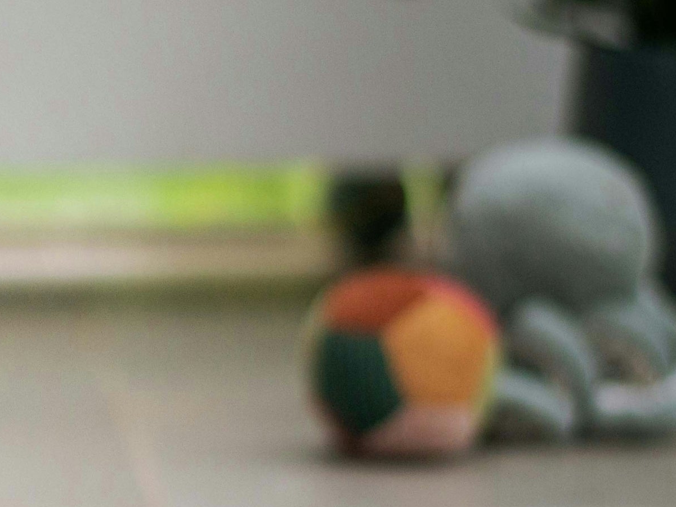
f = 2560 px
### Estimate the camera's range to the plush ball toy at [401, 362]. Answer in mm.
Around 1363 mm.

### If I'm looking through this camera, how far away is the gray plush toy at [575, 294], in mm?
Around 1499 mm.

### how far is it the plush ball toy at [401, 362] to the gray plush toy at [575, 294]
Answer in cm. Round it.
Around 19 cm.

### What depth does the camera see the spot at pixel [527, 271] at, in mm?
Around 1515 mm.

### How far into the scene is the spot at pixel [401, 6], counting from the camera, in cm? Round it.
Around 188 cm.

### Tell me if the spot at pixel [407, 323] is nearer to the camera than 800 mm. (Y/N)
N.

